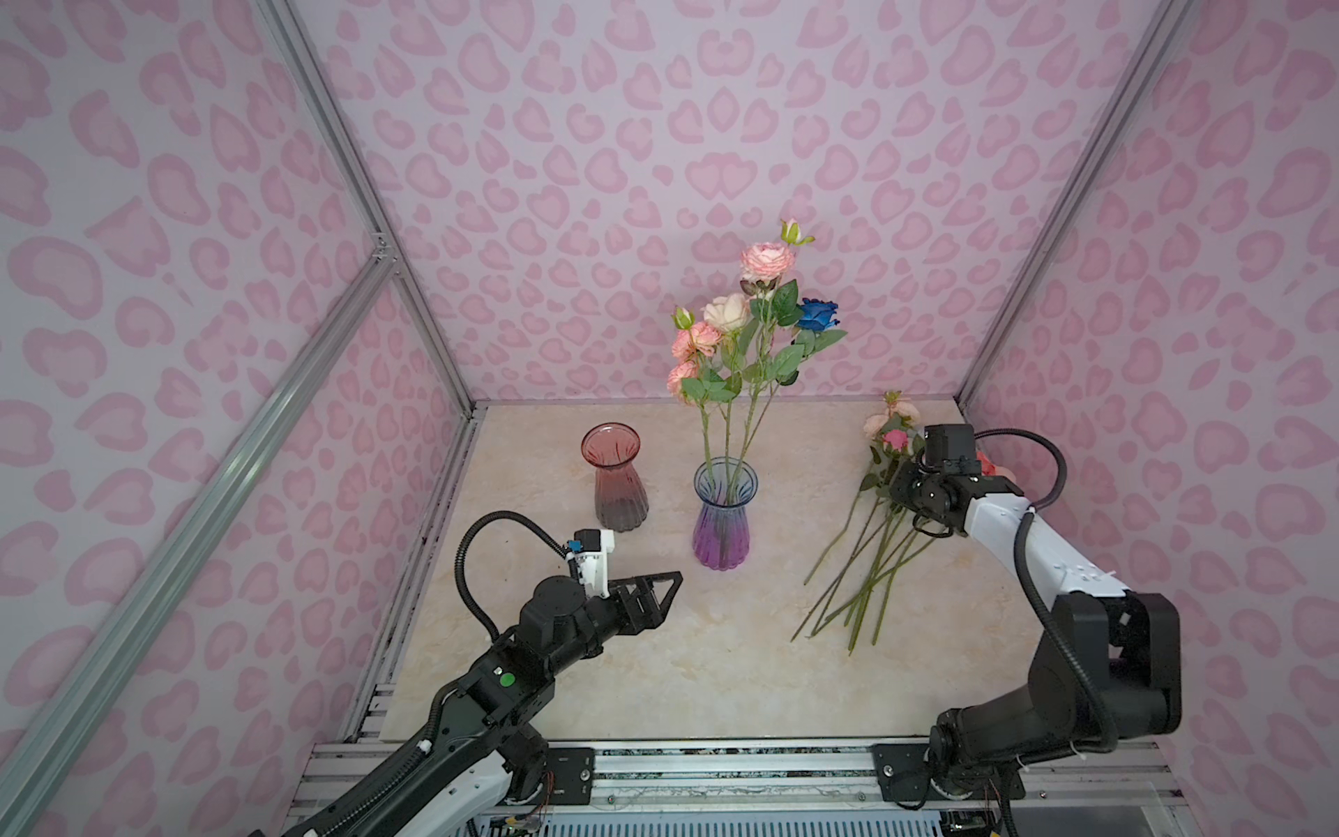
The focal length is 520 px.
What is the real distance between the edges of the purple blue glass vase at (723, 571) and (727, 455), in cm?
23.6
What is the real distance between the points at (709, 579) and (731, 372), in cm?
38.6
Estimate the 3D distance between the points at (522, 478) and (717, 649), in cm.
54.2
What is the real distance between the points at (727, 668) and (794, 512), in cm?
33.4
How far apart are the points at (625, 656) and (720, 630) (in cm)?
16.6
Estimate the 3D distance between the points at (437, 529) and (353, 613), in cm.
21.2
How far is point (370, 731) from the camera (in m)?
0.819
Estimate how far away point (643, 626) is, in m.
0.667
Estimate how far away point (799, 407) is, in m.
1.228
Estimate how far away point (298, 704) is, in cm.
75.2
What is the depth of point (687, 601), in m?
0.923
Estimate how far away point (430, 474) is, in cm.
113.6
